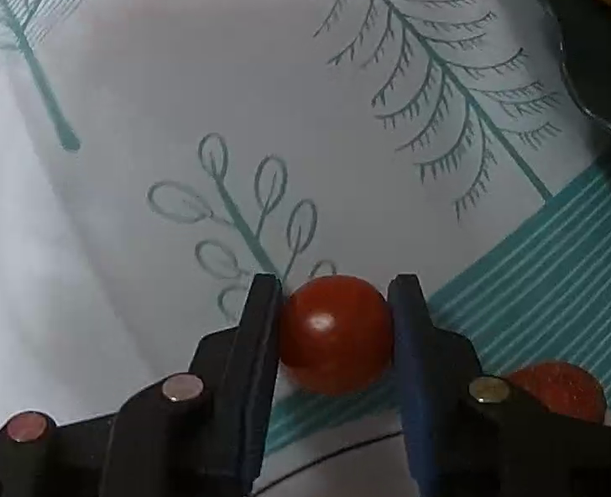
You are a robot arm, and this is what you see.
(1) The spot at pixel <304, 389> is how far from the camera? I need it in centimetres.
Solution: 12.8 cm.
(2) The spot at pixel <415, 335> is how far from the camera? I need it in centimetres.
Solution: 10.0 cm.
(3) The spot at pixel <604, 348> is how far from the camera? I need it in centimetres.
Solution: 13.6 cm.
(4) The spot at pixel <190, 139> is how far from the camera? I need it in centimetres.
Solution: 13.8 cm.
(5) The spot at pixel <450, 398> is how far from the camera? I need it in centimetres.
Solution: 8.4 cm.
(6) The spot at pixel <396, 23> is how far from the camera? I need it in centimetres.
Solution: 15.1 cm.
